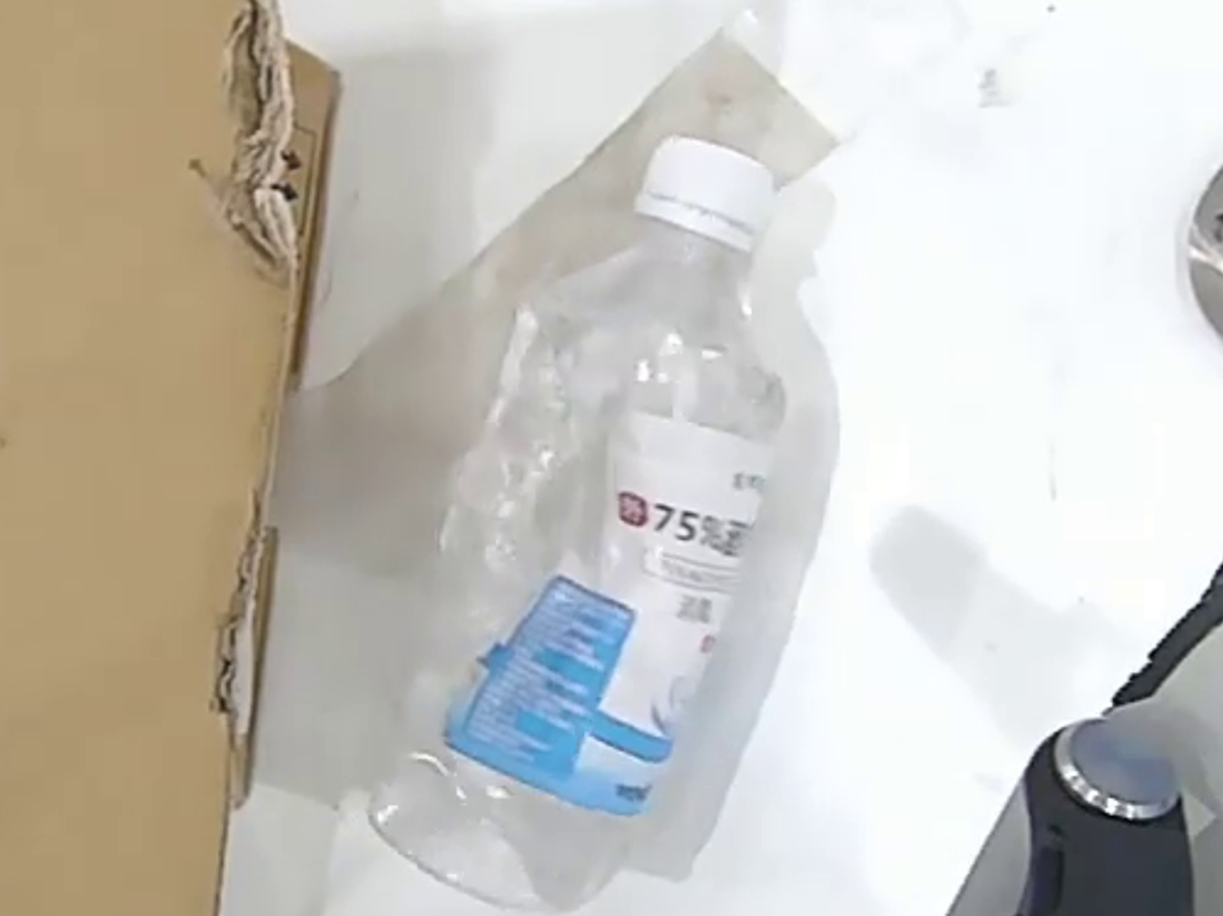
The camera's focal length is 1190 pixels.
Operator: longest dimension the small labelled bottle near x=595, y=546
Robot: Estimated 8.3 inches.
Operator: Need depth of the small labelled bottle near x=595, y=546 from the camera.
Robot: Roughly 10.8 inches.
